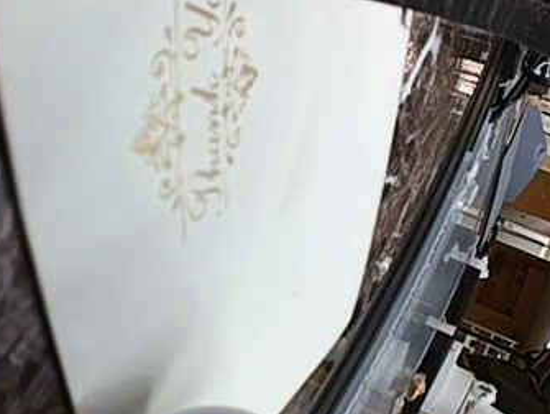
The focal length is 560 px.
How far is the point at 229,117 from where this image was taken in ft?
0.243

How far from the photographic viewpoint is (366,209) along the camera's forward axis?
0.154 metres

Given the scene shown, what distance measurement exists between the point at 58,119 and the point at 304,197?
0.217 feet

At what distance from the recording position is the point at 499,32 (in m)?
0.073

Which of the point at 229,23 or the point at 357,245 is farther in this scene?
the point at 357,245

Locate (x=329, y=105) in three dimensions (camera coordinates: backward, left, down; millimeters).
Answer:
(-103, -10, -19)

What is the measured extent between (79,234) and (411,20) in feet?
0.353

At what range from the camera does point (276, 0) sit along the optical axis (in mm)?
74

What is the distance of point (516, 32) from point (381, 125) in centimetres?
6.7

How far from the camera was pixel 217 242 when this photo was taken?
84mm

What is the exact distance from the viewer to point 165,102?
61 millimetres

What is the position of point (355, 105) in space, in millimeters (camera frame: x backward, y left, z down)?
(-117, -17, -21)

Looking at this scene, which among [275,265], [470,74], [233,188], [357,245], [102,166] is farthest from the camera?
[470,74]

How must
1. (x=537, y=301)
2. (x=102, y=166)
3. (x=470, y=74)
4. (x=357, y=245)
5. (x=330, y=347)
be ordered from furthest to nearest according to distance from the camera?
(x=537, y=301), (x=470, y=74), (x=330, y=347), (x=357, y=245), (x=102, y=166)

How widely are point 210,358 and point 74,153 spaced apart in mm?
57

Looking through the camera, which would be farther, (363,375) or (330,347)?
(363,375)

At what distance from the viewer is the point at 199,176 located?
0.240ft

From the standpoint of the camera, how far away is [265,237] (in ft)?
0.324

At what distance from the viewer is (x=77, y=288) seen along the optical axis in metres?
0.060

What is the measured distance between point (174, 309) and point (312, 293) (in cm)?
6.3

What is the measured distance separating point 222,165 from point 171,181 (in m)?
0.011

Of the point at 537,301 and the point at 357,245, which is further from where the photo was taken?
the point at 537,301

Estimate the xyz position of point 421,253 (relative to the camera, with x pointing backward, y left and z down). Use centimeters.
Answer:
(-28.6, -7.6, 2.4)
